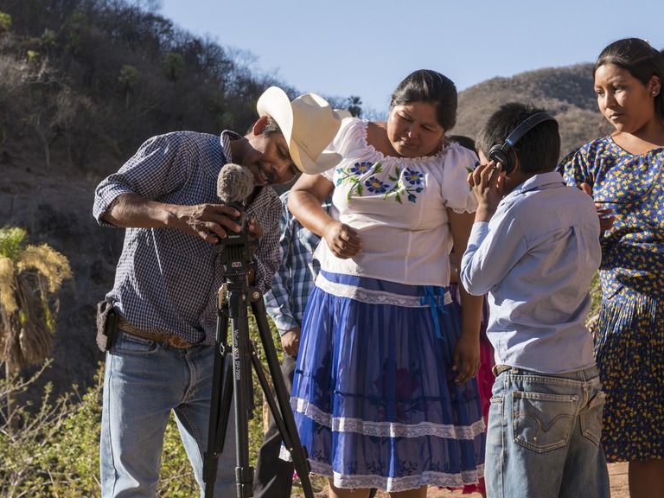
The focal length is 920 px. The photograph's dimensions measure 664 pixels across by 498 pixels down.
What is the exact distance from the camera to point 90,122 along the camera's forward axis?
3625 centimetres

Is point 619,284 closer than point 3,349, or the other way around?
point 619,284

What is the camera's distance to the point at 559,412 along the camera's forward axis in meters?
2.48

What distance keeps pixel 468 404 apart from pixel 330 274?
649 mm

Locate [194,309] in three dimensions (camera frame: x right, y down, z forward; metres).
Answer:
(-0.42, 0.19, 2.83)

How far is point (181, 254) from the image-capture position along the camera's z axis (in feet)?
9.19

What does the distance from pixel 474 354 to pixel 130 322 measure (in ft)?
3.72

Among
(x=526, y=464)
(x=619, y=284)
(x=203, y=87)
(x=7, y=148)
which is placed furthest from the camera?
(x=203, y=87)

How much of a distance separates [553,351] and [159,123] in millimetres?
39098

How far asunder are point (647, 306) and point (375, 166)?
100 cm

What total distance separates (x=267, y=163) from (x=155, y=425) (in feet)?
2.83

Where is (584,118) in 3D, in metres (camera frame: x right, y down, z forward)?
(8.77, -4.53, 31.73)

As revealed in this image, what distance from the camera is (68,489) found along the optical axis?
24.4 feet

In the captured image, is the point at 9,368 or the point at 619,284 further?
the point at 9,368

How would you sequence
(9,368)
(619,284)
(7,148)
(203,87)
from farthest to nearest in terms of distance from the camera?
1. (203,87)
2. (7,148)
3. (9,368)
4. (619,284)

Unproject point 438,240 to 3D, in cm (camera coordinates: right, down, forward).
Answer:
(37, -3, 317)

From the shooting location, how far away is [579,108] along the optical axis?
121ft

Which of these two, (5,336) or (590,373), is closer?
(590,373)

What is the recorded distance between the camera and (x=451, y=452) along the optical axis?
3.05 metres

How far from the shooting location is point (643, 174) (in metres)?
2.96

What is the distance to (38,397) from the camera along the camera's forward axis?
2330 centimetres

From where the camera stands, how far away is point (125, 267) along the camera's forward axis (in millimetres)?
2838

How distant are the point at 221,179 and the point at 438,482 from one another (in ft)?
4.27
